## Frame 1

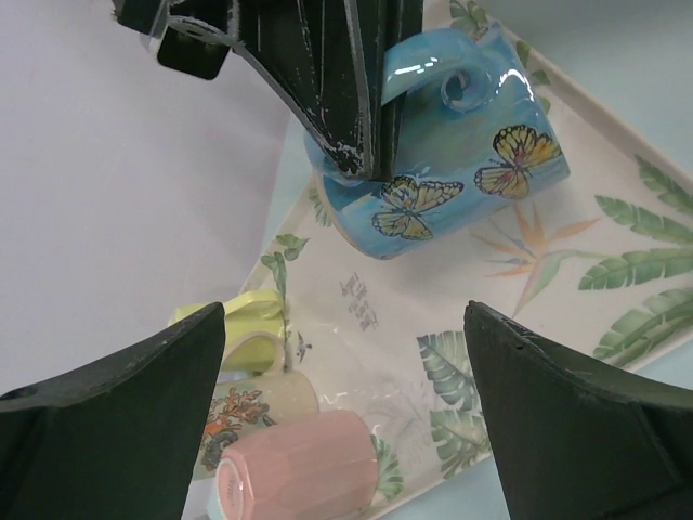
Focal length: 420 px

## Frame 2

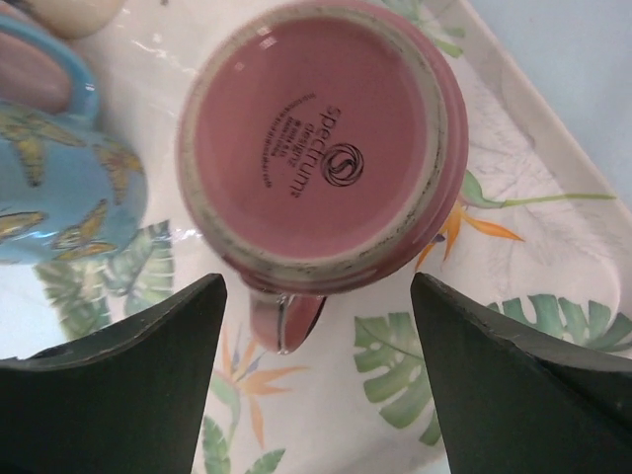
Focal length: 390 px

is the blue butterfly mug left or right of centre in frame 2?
left
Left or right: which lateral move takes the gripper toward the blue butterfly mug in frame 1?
right
